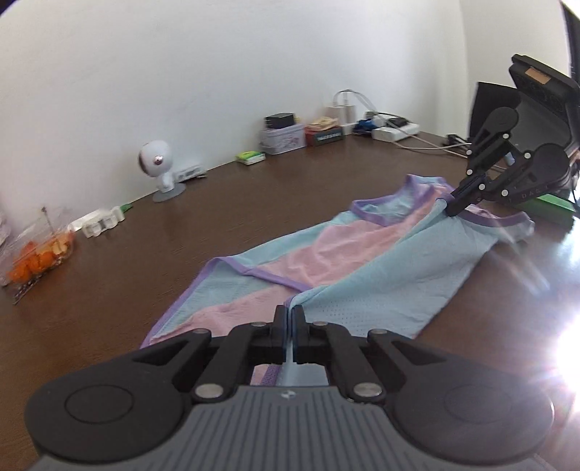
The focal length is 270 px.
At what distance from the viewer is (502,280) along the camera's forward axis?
9.04 inches

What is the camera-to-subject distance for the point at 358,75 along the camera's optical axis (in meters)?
0.744

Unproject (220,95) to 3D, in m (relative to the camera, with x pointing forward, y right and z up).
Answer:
(0.601, -0.175, 0.380)

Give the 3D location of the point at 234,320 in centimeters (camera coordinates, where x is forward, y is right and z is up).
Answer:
(25.1, -5.3, -7.3)

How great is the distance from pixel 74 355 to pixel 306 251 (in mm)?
319

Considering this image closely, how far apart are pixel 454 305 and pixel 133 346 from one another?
1.082 ft

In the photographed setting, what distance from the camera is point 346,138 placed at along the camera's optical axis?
711 mm

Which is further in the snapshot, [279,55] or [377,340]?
[279,55]

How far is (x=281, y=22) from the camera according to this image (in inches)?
22.07

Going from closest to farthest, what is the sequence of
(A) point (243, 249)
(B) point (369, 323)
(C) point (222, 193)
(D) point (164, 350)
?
(D) point (164, 350) → (B) point (369, 323) → (A) point (243, 249) → (C) point (222, 193)

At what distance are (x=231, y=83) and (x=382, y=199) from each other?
0.501 m

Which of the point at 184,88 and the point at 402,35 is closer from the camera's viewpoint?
the point at 184,88

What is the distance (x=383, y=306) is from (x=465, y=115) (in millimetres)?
1413

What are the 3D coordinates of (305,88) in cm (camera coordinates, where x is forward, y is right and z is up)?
(69.3, 4.4, 45.2)

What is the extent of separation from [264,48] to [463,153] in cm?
57.9

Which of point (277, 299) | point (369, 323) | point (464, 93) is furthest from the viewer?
point (464, 93)

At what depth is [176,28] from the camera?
45.6 centimetres

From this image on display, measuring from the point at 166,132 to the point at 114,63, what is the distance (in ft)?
0.783

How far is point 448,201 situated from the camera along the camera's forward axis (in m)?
0.246

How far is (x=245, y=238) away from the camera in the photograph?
37.4 centimetres

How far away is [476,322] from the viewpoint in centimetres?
20.1

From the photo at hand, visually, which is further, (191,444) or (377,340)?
(377,340)

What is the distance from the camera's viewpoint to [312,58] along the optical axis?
65.4cm
